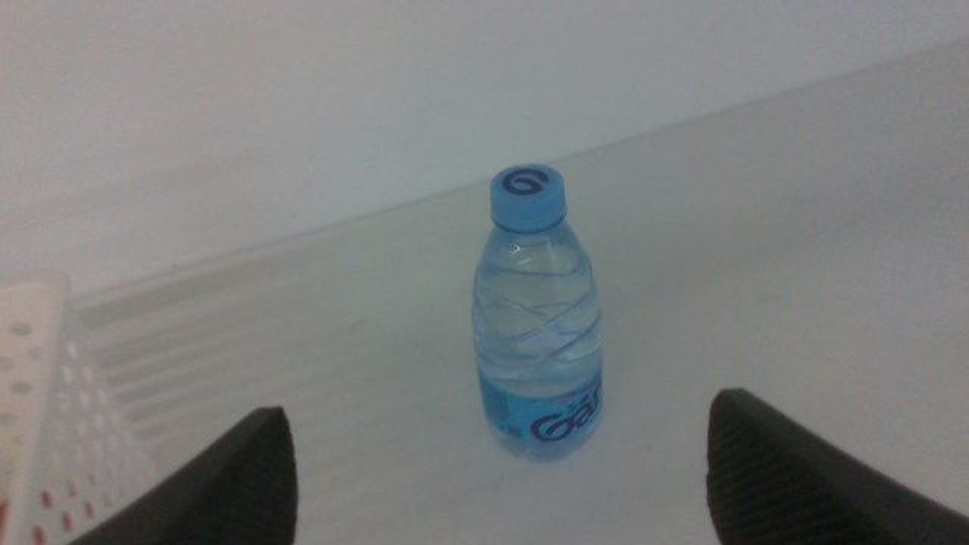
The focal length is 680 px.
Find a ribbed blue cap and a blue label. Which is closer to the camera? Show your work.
Ribbed blue cap: pixel (526, 183), depth ≈ 29.1 cm
Blue label: pixel (533, 418), depth ≈ 34.6 cm
Comparison: 29.1 < 34.6
Answer: ribbed blue cap
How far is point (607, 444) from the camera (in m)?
0.384
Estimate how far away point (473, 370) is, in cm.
43.6
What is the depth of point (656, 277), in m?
0.499
